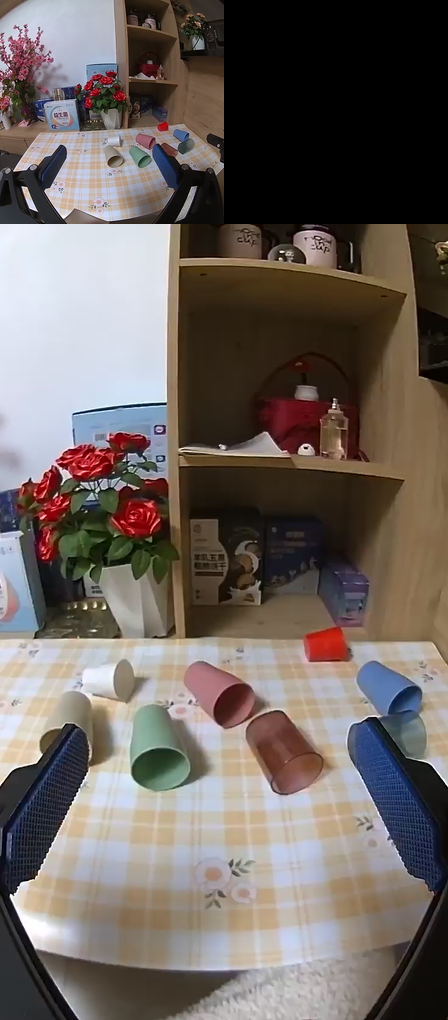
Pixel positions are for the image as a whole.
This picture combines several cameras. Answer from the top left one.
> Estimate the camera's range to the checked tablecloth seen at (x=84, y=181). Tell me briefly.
The checked tablecloth seen at (x=84, y=181) sits 35.8 cm from the camera.
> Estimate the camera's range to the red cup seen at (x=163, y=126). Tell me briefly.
The red cup seen at (x=163, y=126) sits 69.9 cm from the camera.
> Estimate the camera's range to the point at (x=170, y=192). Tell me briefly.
The point at (x=170, y=192) sits 27.5 cm from the camera.
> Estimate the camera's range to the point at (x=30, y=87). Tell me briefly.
The point at (x=30, y=87) sits 80.6 cm from the camera.
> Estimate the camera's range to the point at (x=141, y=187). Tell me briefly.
The point at (x=141, y=187) sits 32.3 cm from the camera.
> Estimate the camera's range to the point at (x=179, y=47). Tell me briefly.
The point at (x=179, y=47) sits 57.1 cm from the camera.
